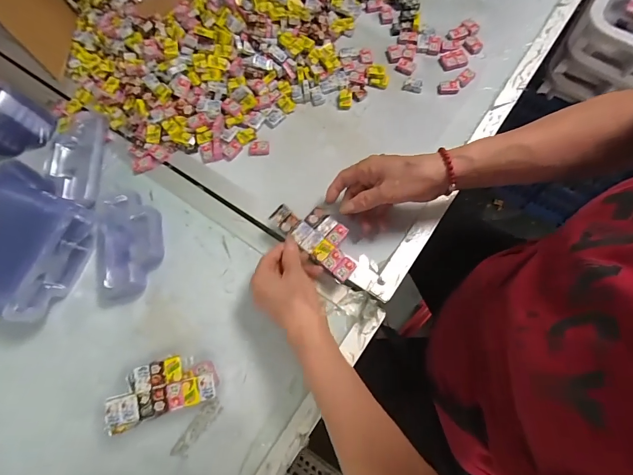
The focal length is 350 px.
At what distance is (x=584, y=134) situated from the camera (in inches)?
13.03

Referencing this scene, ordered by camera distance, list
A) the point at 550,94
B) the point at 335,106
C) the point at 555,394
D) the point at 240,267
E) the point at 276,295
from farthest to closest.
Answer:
the point at 550,94 → the point at 335,106 → the point at 240,267 → the point at 276,295 → the point at 555,394

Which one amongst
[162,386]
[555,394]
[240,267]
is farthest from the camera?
[240,267]

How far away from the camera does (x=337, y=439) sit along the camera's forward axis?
0.29 metres

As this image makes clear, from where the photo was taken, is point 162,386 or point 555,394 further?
point 162,386

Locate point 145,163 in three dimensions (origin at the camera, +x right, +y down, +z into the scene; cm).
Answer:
(-23.9, -10.3, 48.8)

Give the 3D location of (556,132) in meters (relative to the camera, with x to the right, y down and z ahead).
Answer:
(0.232, -0.101, 0.338)

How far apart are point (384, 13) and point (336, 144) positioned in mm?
262

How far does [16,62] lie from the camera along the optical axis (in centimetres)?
58.7

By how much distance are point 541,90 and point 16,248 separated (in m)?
1.00

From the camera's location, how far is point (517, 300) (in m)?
0.28

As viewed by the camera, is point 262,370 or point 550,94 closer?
point 262,370

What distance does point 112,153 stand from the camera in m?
0.51

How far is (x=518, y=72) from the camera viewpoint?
511 mm

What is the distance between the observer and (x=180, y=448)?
1.240 feet

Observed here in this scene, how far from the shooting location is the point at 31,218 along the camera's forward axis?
41.4cm

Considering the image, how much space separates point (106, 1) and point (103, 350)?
0.53 meters

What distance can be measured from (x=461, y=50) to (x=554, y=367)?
479 millimetres

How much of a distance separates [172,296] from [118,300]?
6.7 cm

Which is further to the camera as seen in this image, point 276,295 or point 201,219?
point 201,219

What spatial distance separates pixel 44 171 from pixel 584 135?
71.2cm

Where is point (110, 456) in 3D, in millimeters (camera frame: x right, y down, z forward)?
(-225, 239, 381)

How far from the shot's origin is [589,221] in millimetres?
261
